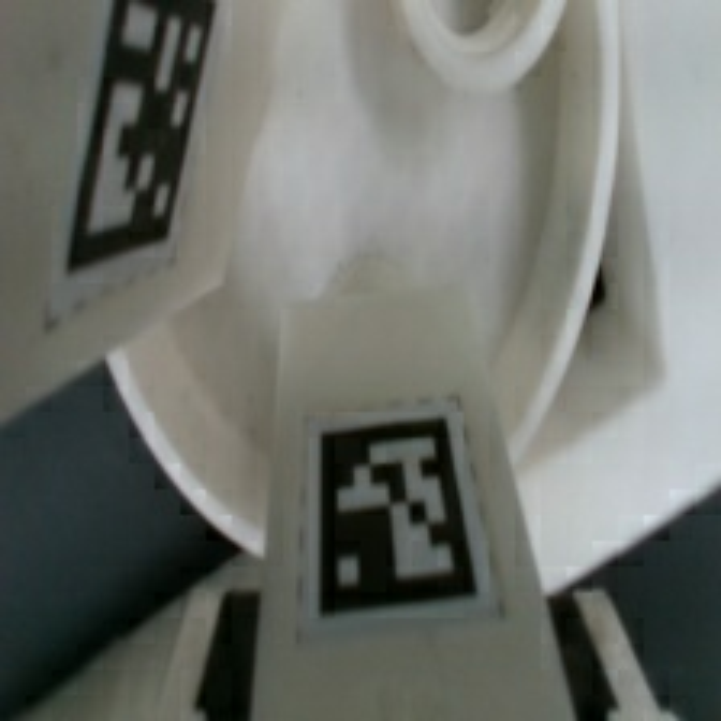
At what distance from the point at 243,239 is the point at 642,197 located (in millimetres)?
85

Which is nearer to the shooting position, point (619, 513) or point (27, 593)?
point (619, 513)

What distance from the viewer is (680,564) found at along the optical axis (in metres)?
0.151

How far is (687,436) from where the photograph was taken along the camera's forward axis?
4.25 inches

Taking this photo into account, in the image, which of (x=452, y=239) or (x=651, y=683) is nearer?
(x=452, y=239)

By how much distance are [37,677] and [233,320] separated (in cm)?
10.2

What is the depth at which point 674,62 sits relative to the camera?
0.090 meters

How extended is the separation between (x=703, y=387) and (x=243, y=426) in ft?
0.328

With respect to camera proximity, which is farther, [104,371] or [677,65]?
[104,371]

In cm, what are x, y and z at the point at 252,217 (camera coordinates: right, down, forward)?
(-2.6, -1.8, 11.9)

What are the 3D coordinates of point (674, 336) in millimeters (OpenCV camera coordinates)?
(62, -2, 103)

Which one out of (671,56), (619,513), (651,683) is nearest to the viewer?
(671,56)

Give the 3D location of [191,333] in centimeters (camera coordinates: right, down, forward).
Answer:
(-4.0, -0.3, 11.6)

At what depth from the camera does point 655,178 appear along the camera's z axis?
0.095 m

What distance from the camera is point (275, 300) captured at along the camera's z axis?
0.404 feet

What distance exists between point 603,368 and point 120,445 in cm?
12.5

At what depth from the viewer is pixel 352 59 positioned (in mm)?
111

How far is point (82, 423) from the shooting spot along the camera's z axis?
13.9cm

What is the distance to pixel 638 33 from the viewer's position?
89 mm

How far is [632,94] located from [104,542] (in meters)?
0.147

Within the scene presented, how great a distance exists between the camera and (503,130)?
0.112 meters

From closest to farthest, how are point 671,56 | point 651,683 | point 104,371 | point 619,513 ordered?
point 671,56 → point 619,513 → point 104,371 → point 651,683

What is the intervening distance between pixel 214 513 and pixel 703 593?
0.143 metres
